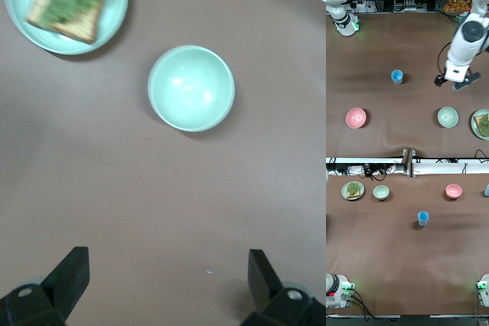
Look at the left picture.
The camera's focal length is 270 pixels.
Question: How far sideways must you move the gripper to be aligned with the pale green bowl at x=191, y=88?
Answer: Right 1.9 cm

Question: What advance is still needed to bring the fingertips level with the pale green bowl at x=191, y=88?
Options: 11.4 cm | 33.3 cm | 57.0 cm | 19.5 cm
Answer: 33.3 cm

